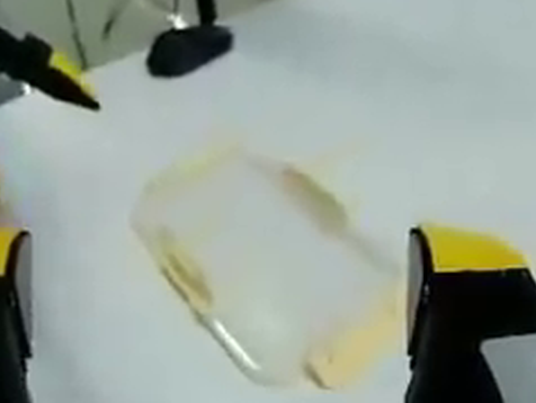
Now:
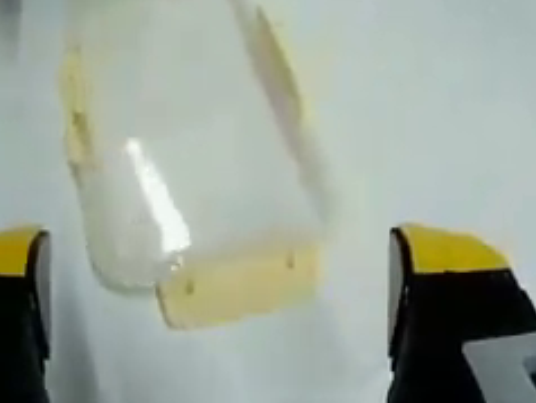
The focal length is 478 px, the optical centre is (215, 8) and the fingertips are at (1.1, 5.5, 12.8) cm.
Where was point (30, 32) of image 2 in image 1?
[104, 255]
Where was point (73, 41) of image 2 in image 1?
[158, 236]
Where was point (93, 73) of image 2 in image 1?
[190, 250]
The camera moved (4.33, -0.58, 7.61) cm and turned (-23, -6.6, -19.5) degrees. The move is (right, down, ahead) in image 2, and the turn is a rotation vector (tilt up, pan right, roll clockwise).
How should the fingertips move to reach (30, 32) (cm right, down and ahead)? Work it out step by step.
Match in image 1: (104, 255)
Lens distortion: too large to triangulate
Depth by eye ≈ 26.1 cm
Right of the camera ≈ -10.7 cm
Down from the camera ≈ 1.4 cm
Offset = (right, down, depth) - fingertips = (-10.7, 1.4, 26.1) - (1.1, 5.5, 12.8) = (-11.8, -4.1, 13.3) cm
Is that point where the fingertips would close? no
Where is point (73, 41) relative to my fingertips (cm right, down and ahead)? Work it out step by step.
Match in image 1: (158, 236)
Lens distortion: too large to triangulate
Depth by eye ≈ 25.8 cm
Right of the camera ≈ -7.9 cm
Down from the camera ≈ 1.9 cm
Offset = (right, down, depth) - fingertips = (-7.9, 1.9, 25.8) - (1.1, 5.5, 12.8) = (-9.0, -3.6, 13.0) cm
Is that point where the fingertips would close? no
